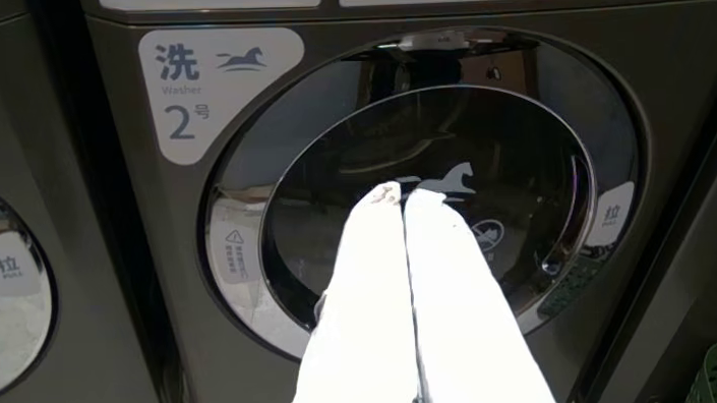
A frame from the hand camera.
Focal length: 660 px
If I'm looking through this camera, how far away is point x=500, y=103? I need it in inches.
28.4
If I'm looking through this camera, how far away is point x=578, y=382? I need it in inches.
45.1
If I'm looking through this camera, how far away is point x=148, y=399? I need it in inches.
40.1
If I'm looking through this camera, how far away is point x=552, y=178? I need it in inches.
31.9
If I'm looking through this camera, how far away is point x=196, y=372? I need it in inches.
37.9
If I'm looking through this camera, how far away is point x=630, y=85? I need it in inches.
28.5
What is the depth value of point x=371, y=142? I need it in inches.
28.8
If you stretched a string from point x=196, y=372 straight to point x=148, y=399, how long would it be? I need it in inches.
4.8
